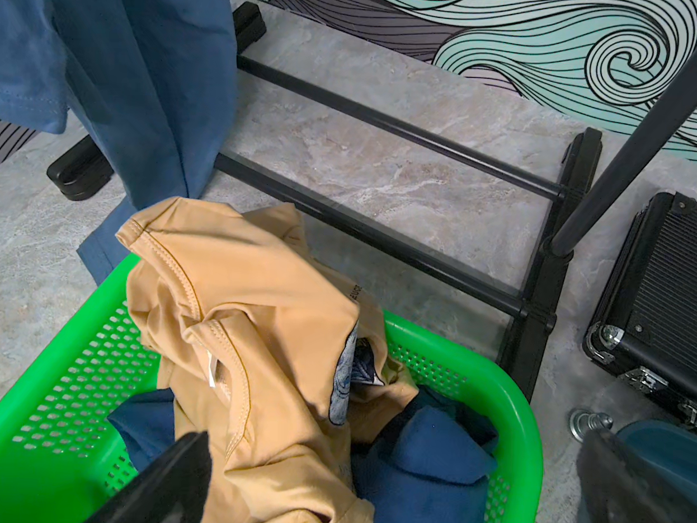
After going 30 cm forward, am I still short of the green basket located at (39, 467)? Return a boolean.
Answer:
false
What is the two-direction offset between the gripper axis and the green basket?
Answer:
left 27.7 cm; down 19.7 cm
